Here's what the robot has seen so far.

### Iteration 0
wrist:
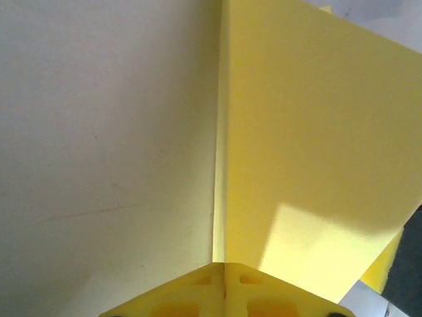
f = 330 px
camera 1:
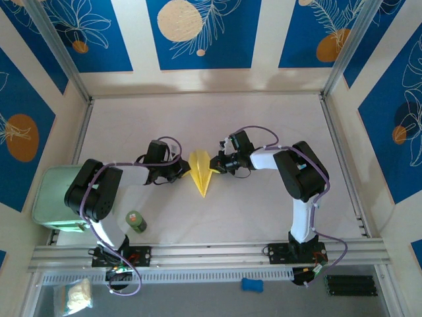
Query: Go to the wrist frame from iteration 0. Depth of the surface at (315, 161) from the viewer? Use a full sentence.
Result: The range from the camera to the surface at (315, 161) is 11.4 centimetres.

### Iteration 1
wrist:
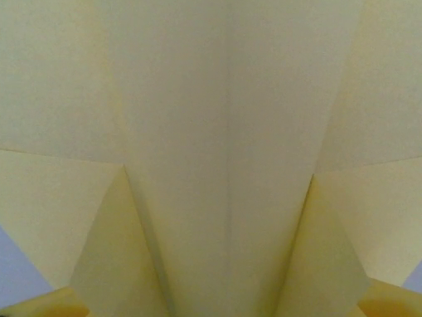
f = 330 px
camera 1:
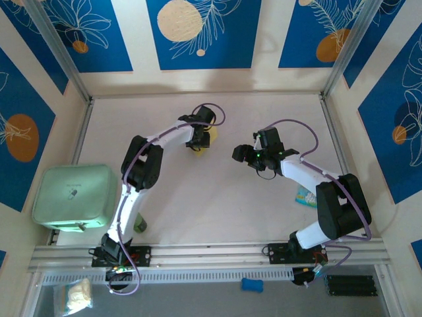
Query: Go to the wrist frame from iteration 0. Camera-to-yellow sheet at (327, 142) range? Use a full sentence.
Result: Seen from the camera, the yellow sheet at (327, 142) lies at a depth of 11.3 centimetres.
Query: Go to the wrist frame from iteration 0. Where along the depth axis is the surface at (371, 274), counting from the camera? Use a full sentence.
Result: Relative to the camera, the surface at (371, 274) sits at a depth of 14.1 centimetres.
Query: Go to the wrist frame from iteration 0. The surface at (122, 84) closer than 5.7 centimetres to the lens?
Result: no
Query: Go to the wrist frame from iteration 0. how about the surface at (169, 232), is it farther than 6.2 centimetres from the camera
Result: yes
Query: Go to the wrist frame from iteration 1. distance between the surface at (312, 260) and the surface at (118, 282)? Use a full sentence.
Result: The surface at (312, 260) and the surface at (118, 282) are 4.4 centimetres apart.
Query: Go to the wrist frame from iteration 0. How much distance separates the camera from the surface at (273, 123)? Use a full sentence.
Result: The surface at (273, 123) is at a depth of 10.8 centimetres.
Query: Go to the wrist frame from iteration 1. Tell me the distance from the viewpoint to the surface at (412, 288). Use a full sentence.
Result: From the lens, the surface at (412, 288) is about 9.1 centimetres away.
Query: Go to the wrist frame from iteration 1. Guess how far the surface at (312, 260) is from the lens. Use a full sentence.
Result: Measured from the camera, the surface at (312, 260) is 7.6 centimetres away.
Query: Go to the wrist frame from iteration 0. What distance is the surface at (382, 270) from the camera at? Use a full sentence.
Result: From the lens, the surface at (382, 270) is about 13.3 centimetres away.
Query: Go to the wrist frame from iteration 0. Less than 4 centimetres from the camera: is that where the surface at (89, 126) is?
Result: no
